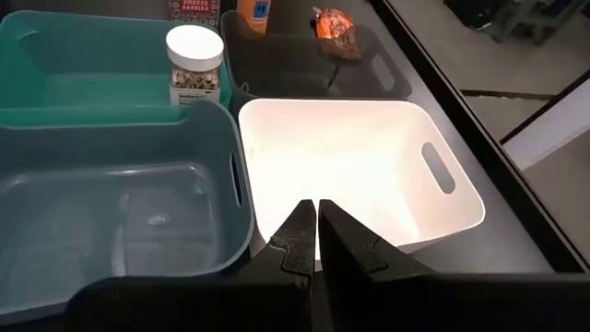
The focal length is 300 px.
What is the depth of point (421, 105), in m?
0.46
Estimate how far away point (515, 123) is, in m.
2.06
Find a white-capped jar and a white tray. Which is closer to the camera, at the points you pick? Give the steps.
White-capped jar: at (194, 41), depth: about 23.8 cm
White tray: at (336, 150), depth: about 34.4 cm
Comparison: 23.8 < 34.4
Answer: white-capped jar
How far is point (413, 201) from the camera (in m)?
0.32
